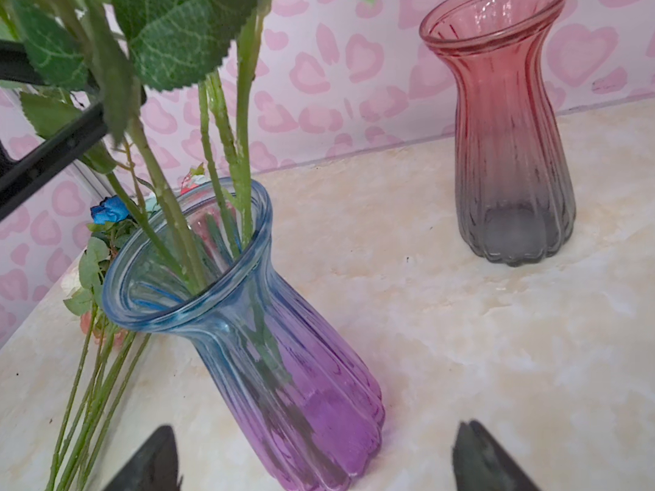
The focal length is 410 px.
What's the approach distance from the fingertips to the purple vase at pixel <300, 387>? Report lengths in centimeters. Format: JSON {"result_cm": 11.9}
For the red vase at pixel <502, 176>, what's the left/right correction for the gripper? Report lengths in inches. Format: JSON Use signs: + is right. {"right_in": 6.4}
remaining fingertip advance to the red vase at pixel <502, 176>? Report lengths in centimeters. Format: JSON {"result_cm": 25.6}
